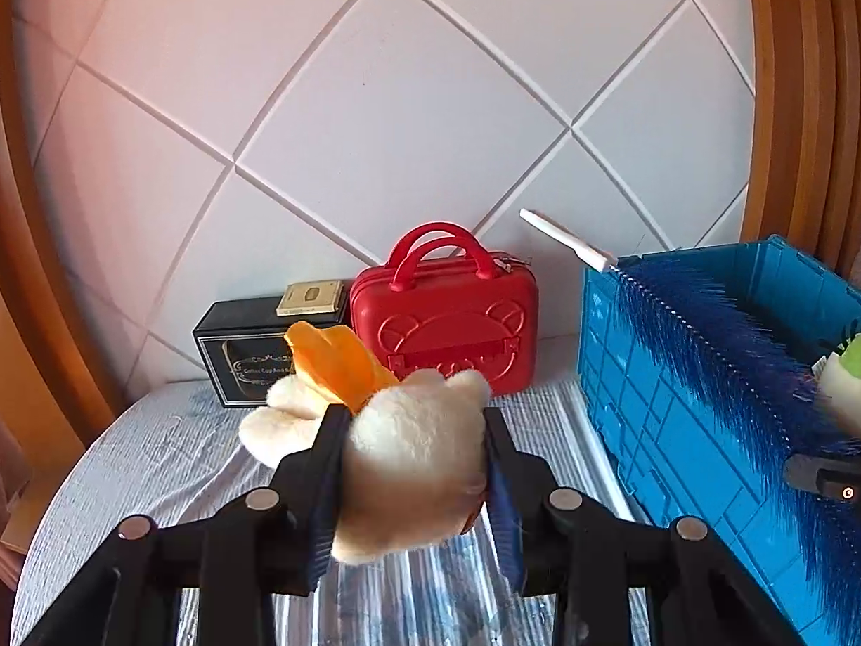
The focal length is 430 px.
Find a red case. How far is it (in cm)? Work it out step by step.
Position in the image: (447, 315)
Endpoints: (352, 289), (536, 318)
Span in pixels = √((536 − 352)² + (318 − 289)²) = 186 px
Actual span ≈ 29.2 cm
Depth = focal length × actual span ÷ span in pixels = 430 × 29.2 ÷ 186 = 67.5 cm
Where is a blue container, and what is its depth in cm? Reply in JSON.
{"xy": [677, 462], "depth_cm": 34.9}
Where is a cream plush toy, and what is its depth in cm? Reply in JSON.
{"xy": [412, 471], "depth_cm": 9.3}
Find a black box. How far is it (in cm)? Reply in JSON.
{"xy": [240, 337], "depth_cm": 69.6}
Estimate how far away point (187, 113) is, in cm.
61.9
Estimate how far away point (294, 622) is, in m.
0.41
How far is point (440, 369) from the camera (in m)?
0.68
